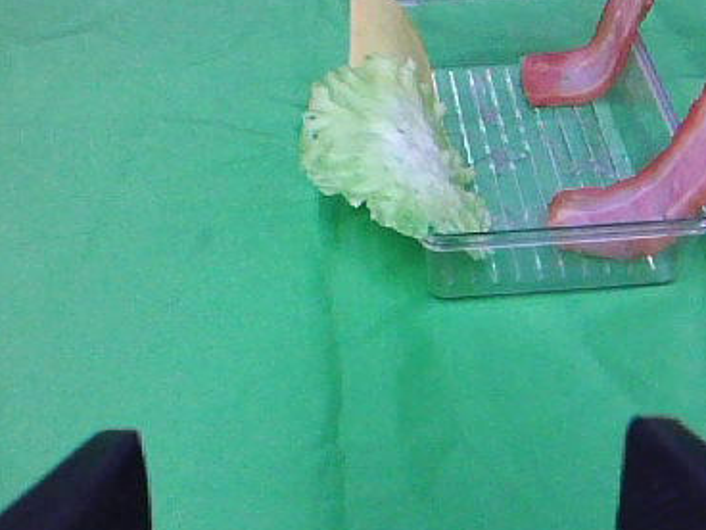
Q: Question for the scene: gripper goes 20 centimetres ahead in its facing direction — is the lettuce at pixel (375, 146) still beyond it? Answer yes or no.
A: Yes.
